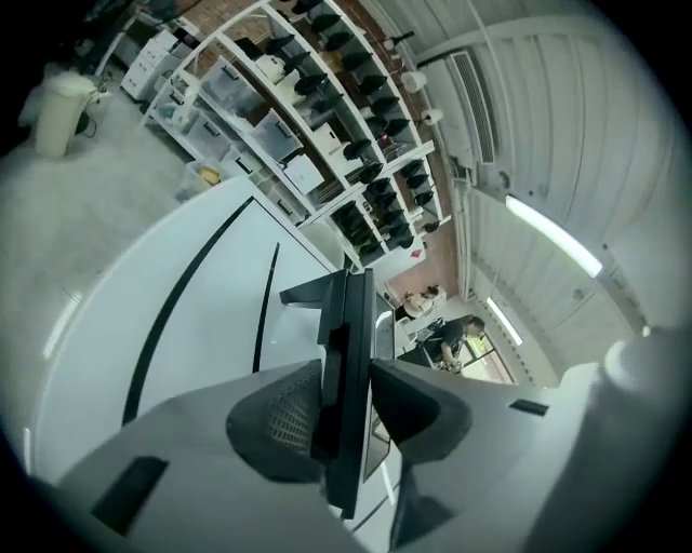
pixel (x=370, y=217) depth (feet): 6.7
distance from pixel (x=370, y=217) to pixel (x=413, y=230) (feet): 2.1
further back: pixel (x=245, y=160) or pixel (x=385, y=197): pixel (x=385, y=197)
